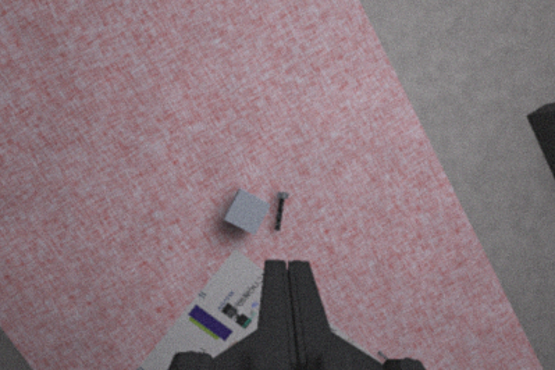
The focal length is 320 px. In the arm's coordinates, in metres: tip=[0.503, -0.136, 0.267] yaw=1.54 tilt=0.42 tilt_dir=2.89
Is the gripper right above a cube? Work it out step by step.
Cube: pixel (246, 210)
Going straight down, the gripper lands at: (241, 197)
Gap right in the image ≈ 0.005 m
Gap up in the image ≈ -0.014 m
Image right, in the arm's axes = (cos(yaw), sin(yaw)) = (cos(1.54), sin(1.54)) = (0.031, 1.000)
Image up, in the arm's axes = (-sin(yaw), cos(yaw)) = (-1.000, 0.031)
Move = gap right × image right + gap up × image up = 0.005 × (0.031, 1.000) + (-0.014) × (-1.000, 0.031) = (0.014, 0.005) m
Target = tip + move = (0.503, -0.136) + (0.014, 0.005) = (0.517, -0.131) m
Distance to move = √(0.014² + 0.005²) = 0.015 m
Lined up (within 0.02 m)? 0.015 < 0.02, so yes
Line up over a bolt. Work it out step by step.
Bolt: pixel (280, 209)
Going straight down, the gripper lands at: (241, 197)
Gap right in the image ≈ 0.049 m
Gap up in the image ≈ -0.014 m
Image right, in the arm's axes = (cos(yaw), sin(yaw)) = (cos(1.54), sin(1.54)) = (0.031, 1.000)
Image up, in the arm's axes = (-sin(yaw), cos(yaw)) = (-1.000, 0.031)
Move = gap right × image right + gap up × image up = 0.049 × (0.031, 1.000) + (-0.014) × (-1.000, 0.031) = (0.016, 0.049) m
Target = tip + move = (0.503, -0.136) + (0.016, 0.049) = (0.519, -0.087) m
Distance to move = √(0.016² + 0.049²) = 0.052 m
Lined up before the move (within 0.02 m)? 0.052 ≥ 0.02, so no
